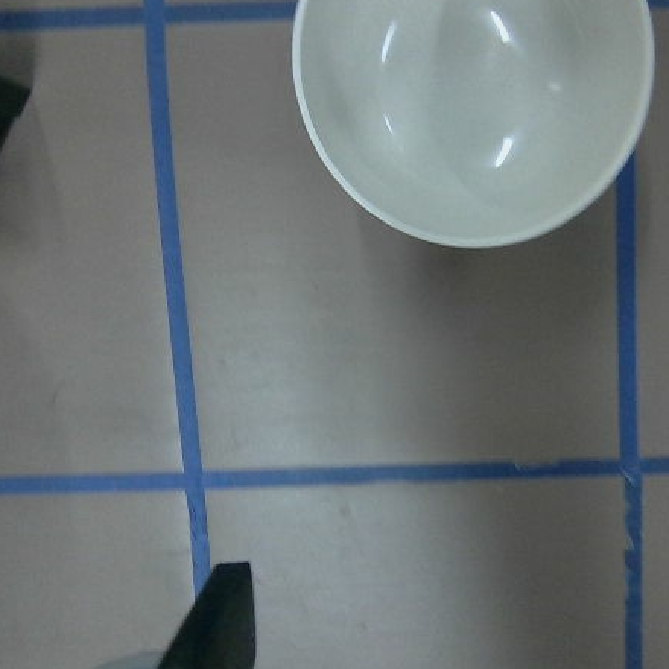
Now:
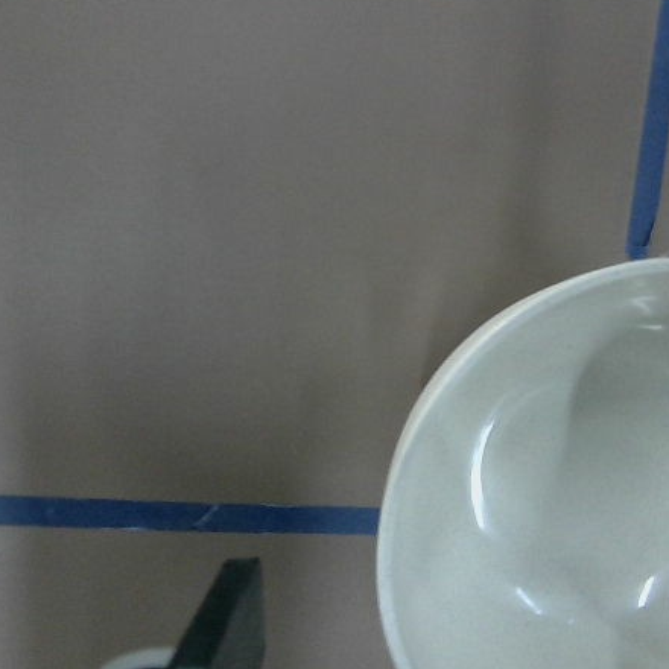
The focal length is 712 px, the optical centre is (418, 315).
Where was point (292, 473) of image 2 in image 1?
out of view
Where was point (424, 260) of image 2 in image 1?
out of view
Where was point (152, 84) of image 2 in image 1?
out of view
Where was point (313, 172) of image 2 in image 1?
out of view
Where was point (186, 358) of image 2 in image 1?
out of view
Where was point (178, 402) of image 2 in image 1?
out of view
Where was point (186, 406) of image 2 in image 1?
out of view
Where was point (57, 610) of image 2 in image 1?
out of view
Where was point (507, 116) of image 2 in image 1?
out of view
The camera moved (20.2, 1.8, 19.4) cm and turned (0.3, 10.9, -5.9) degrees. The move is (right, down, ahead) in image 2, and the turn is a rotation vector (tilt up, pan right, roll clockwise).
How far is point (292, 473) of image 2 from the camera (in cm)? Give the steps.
In image 1: out of view, so can't triangulate
Depth by eye: about 24.5 cm
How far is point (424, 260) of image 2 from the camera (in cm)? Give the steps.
In image 1: out of view, so can't triangulate
Depth by eye: about 23.8 cm
